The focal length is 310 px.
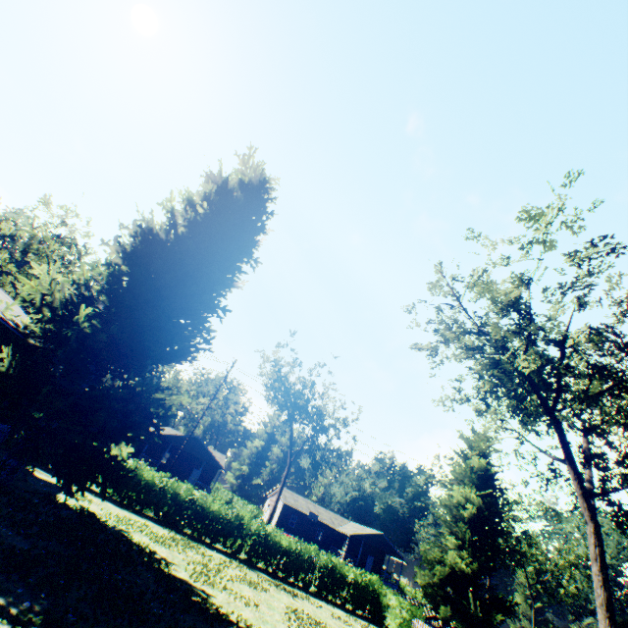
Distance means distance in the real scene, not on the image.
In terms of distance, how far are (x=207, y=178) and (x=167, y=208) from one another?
4.87 meters

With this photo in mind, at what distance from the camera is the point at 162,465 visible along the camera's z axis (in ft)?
145

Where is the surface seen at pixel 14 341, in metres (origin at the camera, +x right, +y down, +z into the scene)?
(-10.63, 0.99, 11.13)

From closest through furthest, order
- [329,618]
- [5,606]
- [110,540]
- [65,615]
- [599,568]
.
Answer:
[5,606] → [65,615] → [110,540] → [599,568] → [329,618]

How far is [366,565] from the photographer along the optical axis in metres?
51.9

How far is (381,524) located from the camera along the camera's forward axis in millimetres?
66562

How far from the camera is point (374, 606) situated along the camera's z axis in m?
20.5

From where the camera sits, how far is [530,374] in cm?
1966

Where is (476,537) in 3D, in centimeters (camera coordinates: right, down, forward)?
(1228, 1687, 2373)

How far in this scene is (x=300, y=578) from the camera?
19.8 metres

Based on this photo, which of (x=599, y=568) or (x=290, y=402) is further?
(x=290, y=402)

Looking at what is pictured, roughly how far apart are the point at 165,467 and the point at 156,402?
1567 inches

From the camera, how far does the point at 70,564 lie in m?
8.02

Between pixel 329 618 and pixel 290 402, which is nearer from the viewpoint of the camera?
pixel 329 618

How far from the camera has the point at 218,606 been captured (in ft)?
32.4

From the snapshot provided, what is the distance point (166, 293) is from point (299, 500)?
52.5 metres

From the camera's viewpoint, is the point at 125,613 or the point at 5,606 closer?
the point at 5,606

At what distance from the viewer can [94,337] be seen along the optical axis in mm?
11742

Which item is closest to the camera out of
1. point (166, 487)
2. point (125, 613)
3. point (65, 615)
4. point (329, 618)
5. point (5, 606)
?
point (5, 606)

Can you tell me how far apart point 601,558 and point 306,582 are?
15.6 m

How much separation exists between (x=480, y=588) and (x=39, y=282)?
34.2 meters

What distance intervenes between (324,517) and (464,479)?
1370 inches

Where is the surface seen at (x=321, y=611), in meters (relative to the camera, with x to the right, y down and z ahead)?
(0.38, 15.19, 16.02)
